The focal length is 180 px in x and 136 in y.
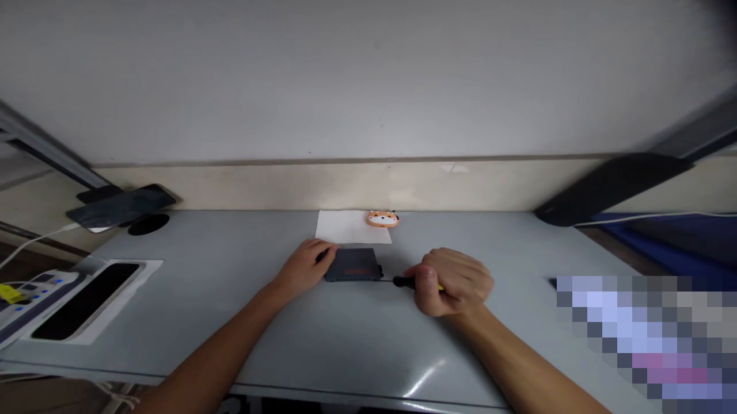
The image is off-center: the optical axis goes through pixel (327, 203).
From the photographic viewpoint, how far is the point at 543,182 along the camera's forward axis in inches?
14.91

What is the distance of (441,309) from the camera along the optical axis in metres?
0.183

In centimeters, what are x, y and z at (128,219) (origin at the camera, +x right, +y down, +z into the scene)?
(-45.2, 4.9, 40.8)

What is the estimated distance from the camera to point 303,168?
1.283ft

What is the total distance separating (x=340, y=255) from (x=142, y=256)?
44.2 cm

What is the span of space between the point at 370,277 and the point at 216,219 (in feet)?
1.393

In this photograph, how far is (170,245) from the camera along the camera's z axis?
0.424 meters

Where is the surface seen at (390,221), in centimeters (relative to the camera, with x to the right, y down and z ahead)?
(14.1, 5.4, 40.7)

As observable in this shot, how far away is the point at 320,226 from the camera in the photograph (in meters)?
0.434

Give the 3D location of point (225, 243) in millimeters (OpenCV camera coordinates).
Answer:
(-236, 124, 418)

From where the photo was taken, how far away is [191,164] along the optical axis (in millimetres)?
404

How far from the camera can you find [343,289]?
0.312m

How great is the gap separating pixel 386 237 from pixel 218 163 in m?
0.432

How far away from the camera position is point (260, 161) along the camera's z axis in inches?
15.27

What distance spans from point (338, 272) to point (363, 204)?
219mm

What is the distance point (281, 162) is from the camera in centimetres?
38.5
